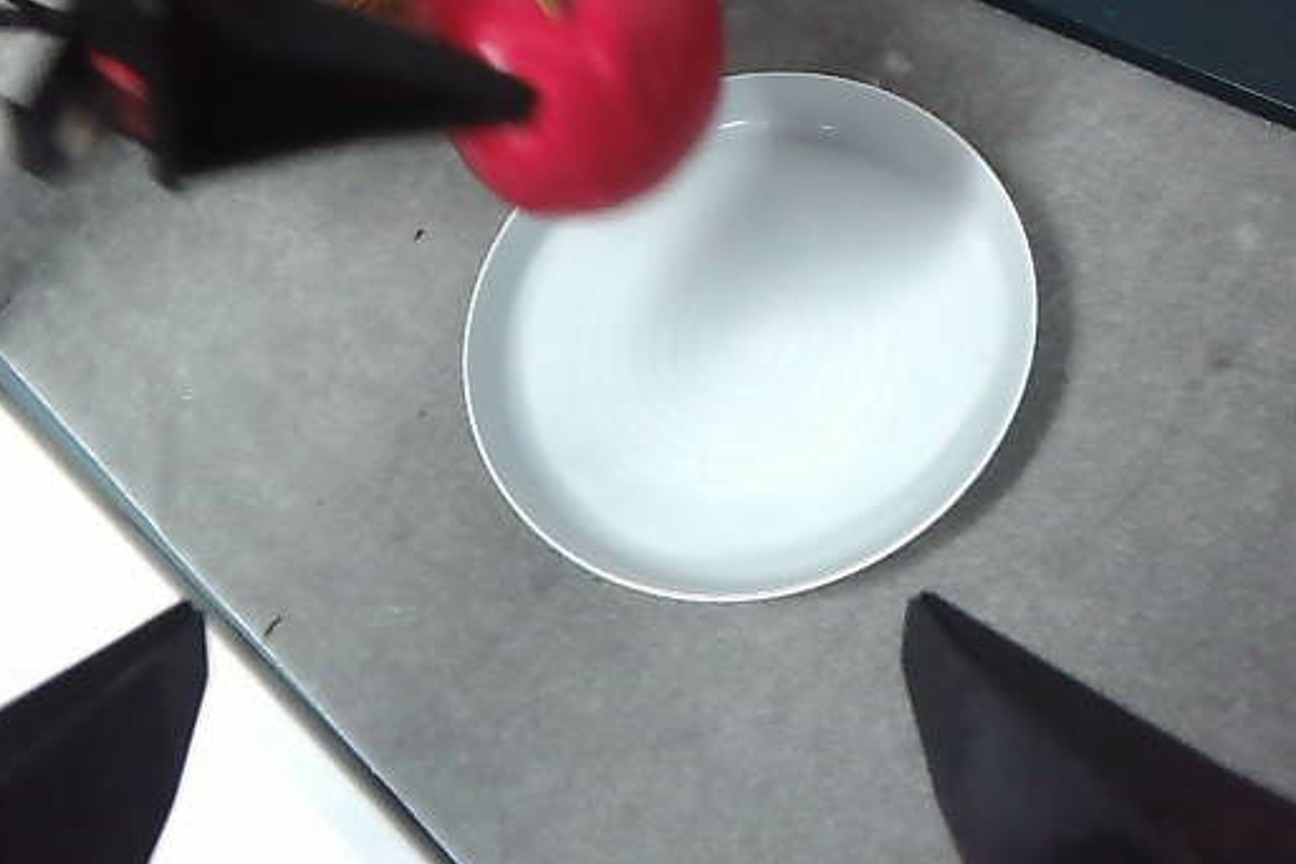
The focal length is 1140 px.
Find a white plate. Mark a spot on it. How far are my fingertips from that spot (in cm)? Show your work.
Where the fingertips would meet: pixel (564, 634), depth ≈ 12.3 cm
White plate: pixel (865, 491), depth ≈ 34.5 cm
Forward = object depth - fingertip depth = 34.5 - 12.3 = 22.2 cm
Right of the fingertips ≈ 9.3 cm
Down from the fingertips ≈ 1.0 cm
Total distance = √(forward² + right² + down²) = √(22.2² + 9.3² + 1.0²) = 24.1 cm
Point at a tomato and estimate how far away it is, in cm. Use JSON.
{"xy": [587, 36], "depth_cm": 23.2}
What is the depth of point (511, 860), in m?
0.345
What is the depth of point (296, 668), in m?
0.397
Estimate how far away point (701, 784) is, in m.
0.334
